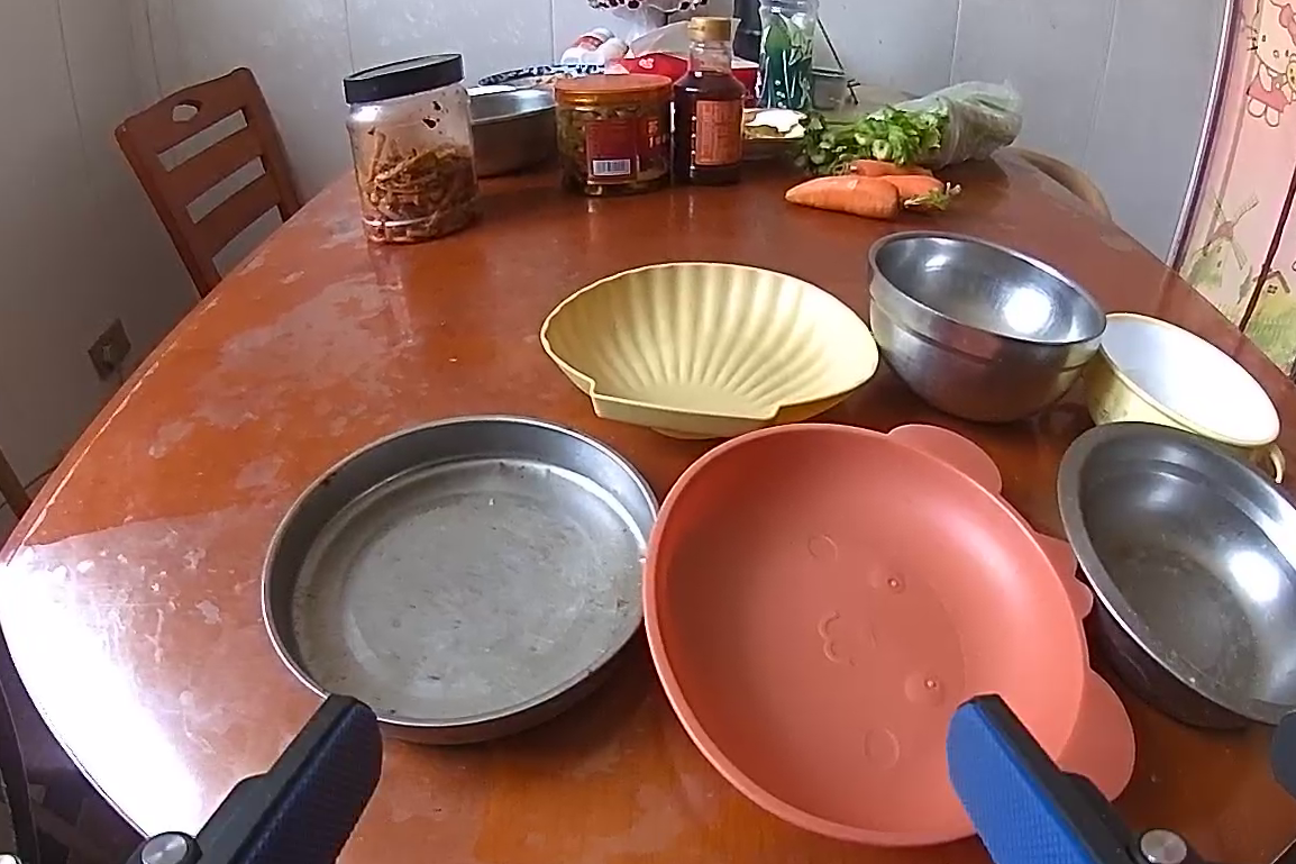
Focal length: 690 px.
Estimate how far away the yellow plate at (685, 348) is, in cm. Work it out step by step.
Real size ≈ 15.2 cm
Edges: (545, 349), (877, 349)
Size in the image = 877 - 545 = 332 px
Depth = focal length · real size / size in the image = 690 · 15.2 / 332 = 31.6 cm
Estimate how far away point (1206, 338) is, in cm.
40.2
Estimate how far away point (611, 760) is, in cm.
18.7
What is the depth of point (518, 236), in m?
0.471
